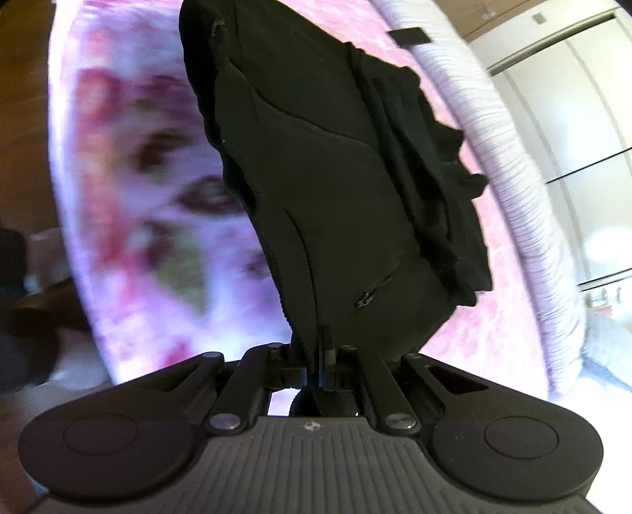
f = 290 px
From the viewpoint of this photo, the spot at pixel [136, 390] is 0.061 m away.
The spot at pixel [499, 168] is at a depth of 0.651 m.
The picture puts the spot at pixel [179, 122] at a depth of 0.207 m.
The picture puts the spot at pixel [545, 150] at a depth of 1.400 m.
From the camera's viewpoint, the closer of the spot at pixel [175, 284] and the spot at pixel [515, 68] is the spot at pixel [175, 284].
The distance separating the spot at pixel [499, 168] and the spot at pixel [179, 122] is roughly 0.767 m.
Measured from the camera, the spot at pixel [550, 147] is 1.366 m away.
